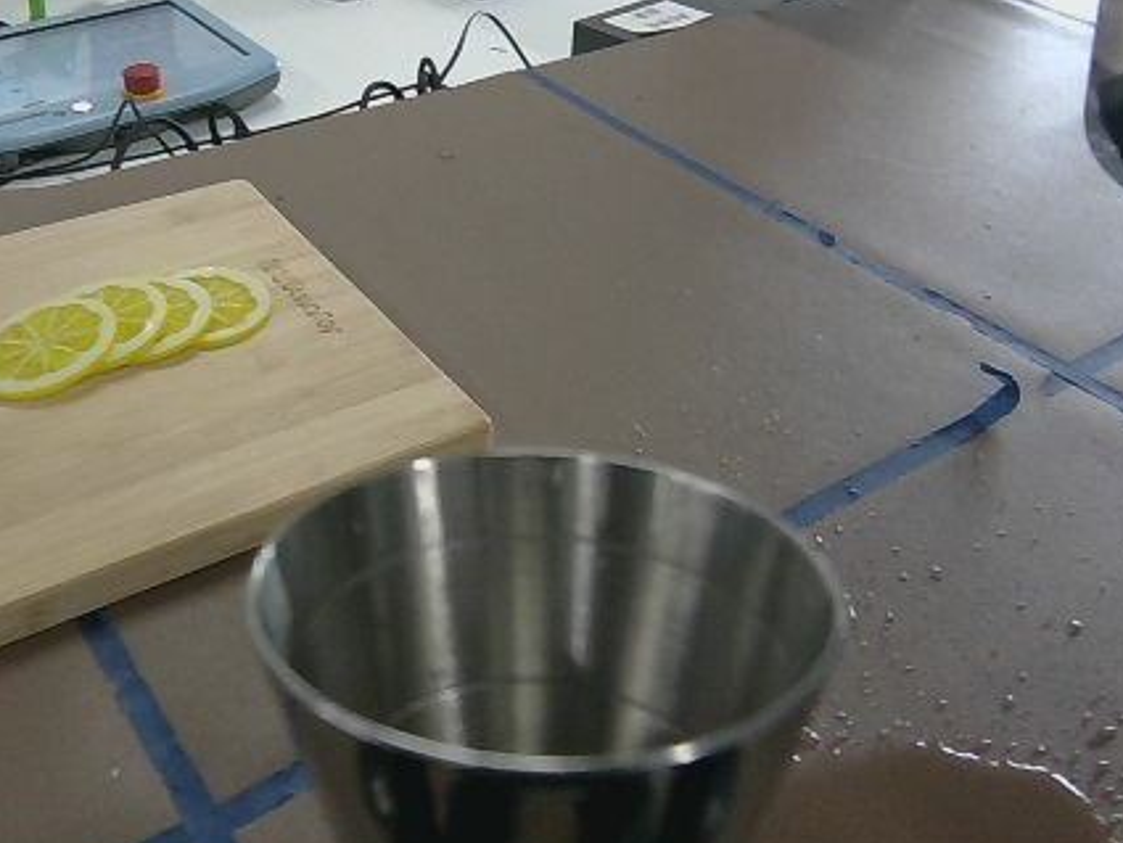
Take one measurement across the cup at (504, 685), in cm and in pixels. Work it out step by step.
Actual size ≈ 5.2 cm
Edges: (273, 685), (823, 685)
Size in the image = 823 − 273 = 550 px
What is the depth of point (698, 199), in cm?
64.9
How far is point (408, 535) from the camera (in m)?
0.139
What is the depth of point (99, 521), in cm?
41.9
